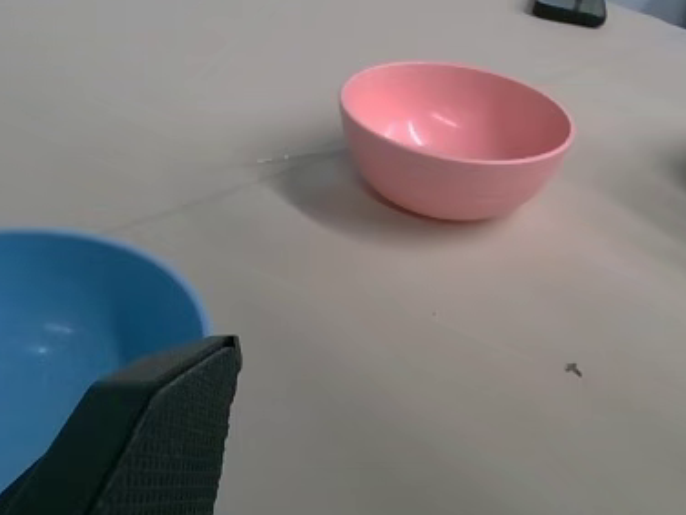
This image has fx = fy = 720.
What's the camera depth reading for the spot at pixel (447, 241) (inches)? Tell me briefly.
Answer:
The spot at pixel (447, 241) sits about 14.9 inches away.
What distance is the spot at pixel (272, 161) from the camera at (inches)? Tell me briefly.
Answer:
17.2 inches.
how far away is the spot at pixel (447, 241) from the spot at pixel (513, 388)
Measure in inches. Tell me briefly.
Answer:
Around 4.2 inches, point to point.
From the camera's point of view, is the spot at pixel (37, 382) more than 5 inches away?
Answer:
yep
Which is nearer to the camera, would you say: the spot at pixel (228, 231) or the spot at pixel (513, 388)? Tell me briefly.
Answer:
That would be the spot at pixel (513, 388).
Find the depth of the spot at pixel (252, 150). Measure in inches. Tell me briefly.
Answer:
17.6 inches from the camera.
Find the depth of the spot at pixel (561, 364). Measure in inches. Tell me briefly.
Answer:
It's 12.1 inches away.
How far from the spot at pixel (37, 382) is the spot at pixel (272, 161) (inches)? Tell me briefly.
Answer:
About 8.1 inches apart.
